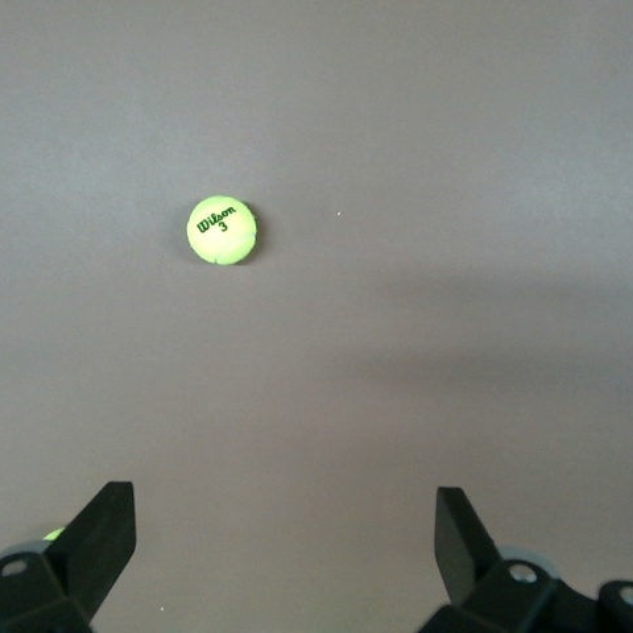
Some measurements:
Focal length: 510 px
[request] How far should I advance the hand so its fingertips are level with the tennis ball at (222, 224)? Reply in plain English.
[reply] Along the tool axis, the tennis ball at (222, 224) sits beyond the tool tip by 341 mm.
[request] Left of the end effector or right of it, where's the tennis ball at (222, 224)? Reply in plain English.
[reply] From the hand's current position, the tennis ball at (222, 224) is to the left.
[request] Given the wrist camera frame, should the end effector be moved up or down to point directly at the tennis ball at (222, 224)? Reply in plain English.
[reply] As shown by the wrist cam, the gripper reaches the tennis ball at (222, 224) in aim by moving up.
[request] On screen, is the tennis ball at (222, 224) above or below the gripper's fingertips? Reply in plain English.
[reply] In the 2D image, the tennis ball at (222, 224) is above the gripper's fingertips.
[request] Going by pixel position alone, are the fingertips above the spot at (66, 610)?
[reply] Yes.
